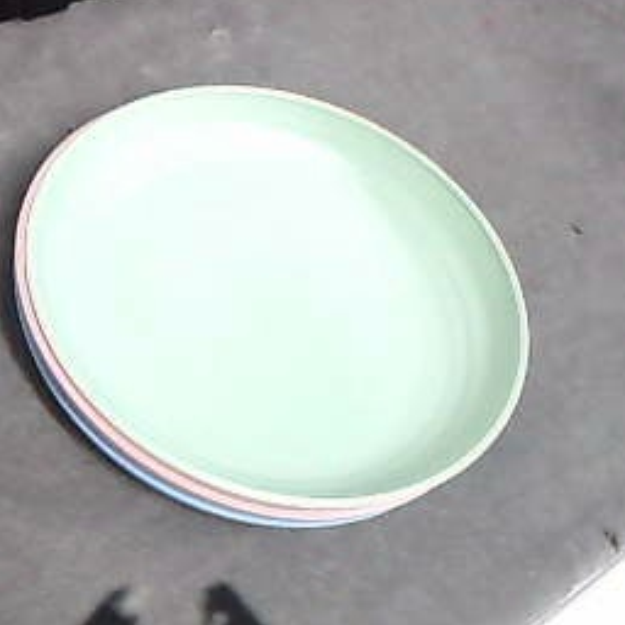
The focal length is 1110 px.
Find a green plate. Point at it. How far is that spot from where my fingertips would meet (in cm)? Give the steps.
Where the fingertips would meet: pixel (181, 623), depth ≈ 12.3 cm
Green plate: pixel (277, 296), depth ≈ 46.6 cm
Forward = object depth − fingertip depth = 46.6 − 12.3 = 34.3 cm
Right of the fingertips ≈ 4.3 cm
Down from the fingertips ≈ -5.5 cm
Total distance = √(forward² + right² + down²) = √(34.3² + 4.3² + (-5.5)²) = 35.0 cm
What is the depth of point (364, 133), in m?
0.49
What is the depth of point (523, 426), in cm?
47.9
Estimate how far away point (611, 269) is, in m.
0.54
